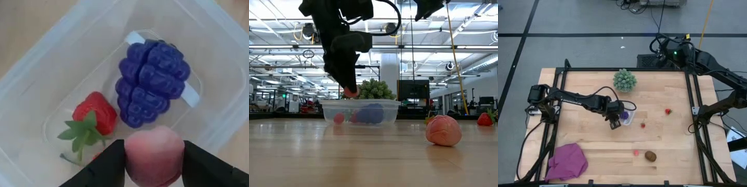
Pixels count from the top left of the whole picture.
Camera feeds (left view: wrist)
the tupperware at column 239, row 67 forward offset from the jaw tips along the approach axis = 9 cm
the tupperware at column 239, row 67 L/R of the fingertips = right
